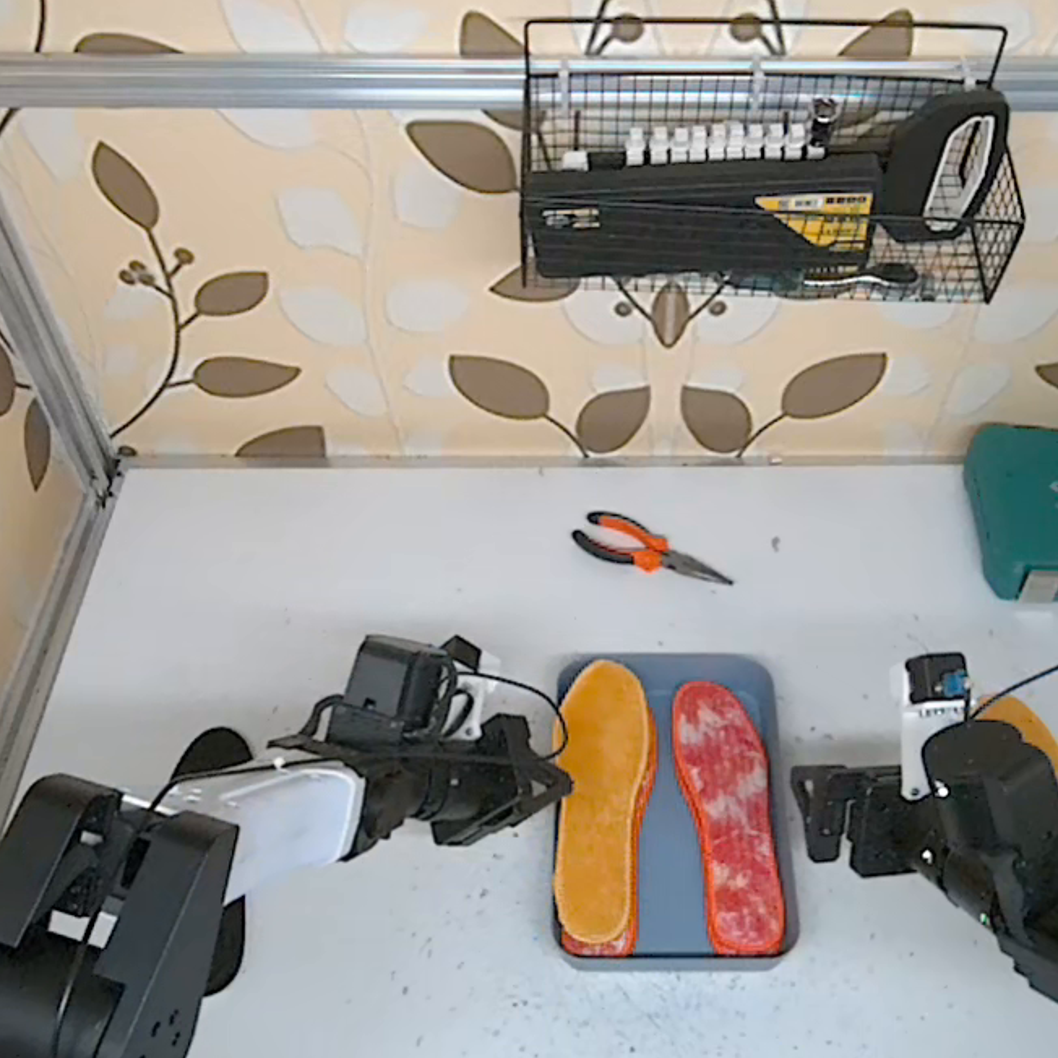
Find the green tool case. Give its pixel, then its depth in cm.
(1057, 510), 113.4 cm
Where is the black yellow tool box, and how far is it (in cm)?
(589, 215), 84.0 cm
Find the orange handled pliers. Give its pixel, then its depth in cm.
(648, 552), 114.4 cm
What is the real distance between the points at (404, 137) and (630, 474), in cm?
41.4
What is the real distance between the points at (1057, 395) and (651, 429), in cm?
40.8
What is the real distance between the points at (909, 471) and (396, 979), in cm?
71.6
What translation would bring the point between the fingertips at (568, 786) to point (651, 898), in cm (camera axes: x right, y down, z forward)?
6.5, 9.1, 1.0
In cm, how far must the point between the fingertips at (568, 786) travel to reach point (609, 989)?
15.4
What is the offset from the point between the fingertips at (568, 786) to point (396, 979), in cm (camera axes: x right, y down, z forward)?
-12.9, 13.8, -4.0
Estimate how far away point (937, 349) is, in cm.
115.9
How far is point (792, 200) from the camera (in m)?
0.825
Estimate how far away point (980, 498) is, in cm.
115.7
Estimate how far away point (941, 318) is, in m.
1.134
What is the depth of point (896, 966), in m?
0.903
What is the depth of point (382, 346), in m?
1.149
